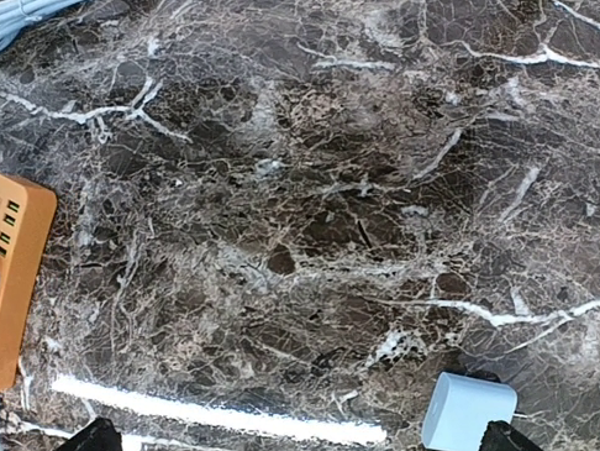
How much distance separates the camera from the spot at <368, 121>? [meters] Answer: 0.239 m
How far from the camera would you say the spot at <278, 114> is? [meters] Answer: 0.246 m
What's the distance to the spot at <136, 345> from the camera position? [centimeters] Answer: 24.8 cm
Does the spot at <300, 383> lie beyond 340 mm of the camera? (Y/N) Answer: N
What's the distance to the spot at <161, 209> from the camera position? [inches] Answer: 9.9 in
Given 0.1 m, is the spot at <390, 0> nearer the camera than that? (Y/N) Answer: N
